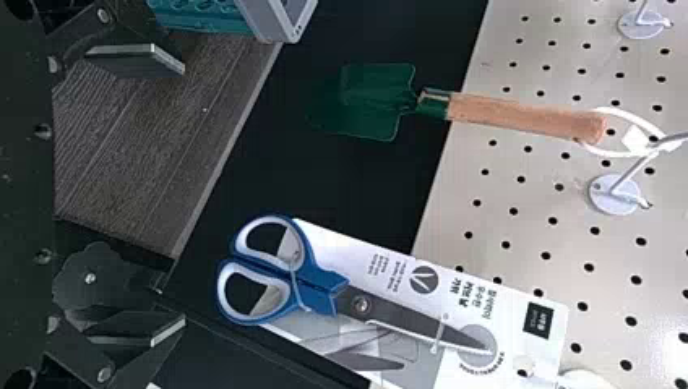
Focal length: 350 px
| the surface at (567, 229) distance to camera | 26.8 centimetres |
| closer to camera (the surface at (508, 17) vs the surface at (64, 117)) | The surface at (64, 117) |
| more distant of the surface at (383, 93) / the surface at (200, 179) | The surface at (200, 179) |
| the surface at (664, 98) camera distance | 28.8 centimetres |
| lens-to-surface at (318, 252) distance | 22.9 centimetres |
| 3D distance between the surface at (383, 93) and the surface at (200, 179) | 26.1 centimetres |
